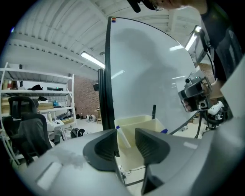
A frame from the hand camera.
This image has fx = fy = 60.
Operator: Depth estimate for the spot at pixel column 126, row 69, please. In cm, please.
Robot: 18.7 centimetres
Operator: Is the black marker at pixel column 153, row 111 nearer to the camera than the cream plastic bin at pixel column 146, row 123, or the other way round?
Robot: the cream plastic bin
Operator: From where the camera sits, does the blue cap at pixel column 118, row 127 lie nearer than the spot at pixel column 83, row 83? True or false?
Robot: true
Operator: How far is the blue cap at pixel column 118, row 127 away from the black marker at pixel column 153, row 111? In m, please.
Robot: 0.147 metres
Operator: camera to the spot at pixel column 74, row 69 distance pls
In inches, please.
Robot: 70.5 inches
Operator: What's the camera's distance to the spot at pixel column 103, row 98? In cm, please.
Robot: 16.1 centimetres
